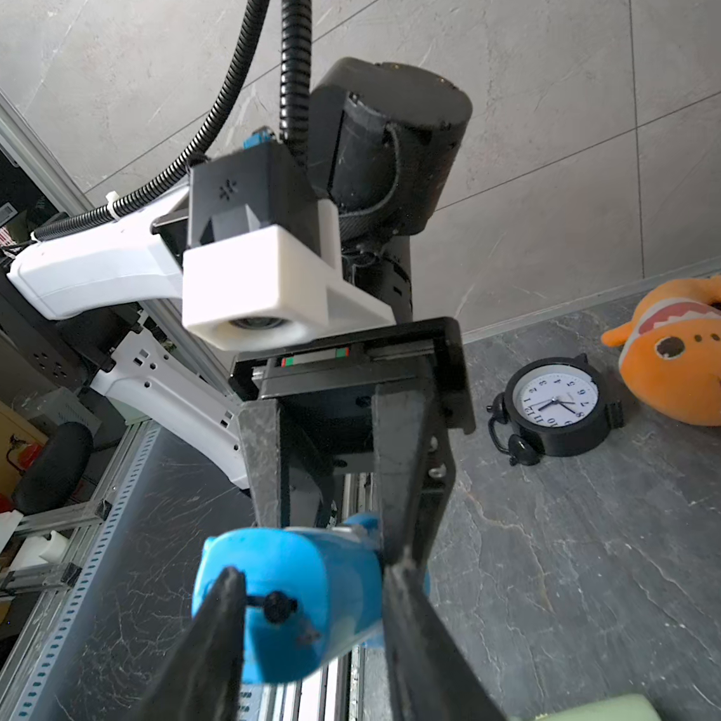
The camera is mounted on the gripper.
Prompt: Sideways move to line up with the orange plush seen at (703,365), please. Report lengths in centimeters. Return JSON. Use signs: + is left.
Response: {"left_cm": -33.7}

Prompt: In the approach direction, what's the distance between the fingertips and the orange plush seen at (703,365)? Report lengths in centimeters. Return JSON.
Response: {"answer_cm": 26.8}

